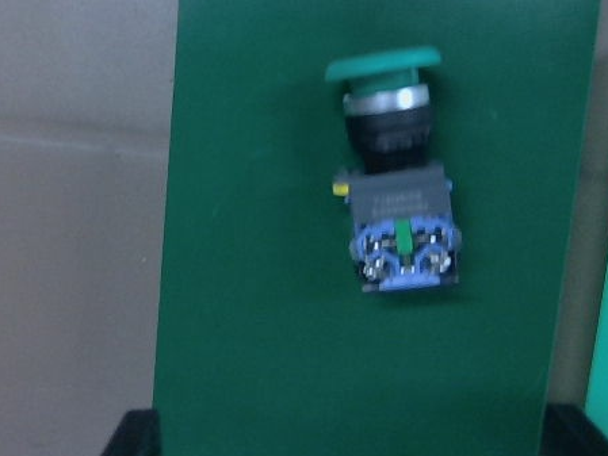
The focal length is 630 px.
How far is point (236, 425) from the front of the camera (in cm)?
24.5

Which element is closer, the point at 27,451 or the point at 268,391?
the point at 268,391

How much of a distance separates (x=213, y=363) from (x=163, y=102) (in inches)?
5.15

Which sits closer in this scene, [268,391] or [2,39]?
[268,391]

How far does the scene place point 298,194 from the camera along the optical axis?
0.228 meters

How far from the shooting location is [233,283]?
0.236 metres

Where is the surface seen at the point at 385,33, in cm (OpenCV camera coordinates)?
(2.9, -6.9, 21.6)

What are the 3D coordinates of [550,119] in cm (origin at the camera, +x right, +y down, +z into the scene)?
(8.6, -3.8, 21.7)

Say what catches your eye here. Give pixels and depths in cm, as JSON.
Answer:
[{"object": "button", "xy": [398, 175], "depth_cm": 21.6}]

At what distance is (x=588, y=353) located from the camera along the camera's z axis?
0.995ft

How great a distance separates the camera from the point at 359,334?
0.774 ft

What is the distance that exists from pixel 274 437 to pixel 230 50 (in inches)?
5.77

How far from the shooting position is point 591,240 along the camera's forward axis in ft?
0.964

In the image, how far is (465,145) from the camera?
0.725ft

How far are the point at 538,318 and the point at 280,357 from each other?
96mm

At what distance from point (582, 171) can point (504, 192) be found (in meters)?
0.089

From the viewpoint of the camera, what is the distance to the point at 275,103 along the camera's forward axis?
0.223 metres

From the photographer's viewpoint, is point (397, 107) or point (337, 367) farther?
point (337, 367)
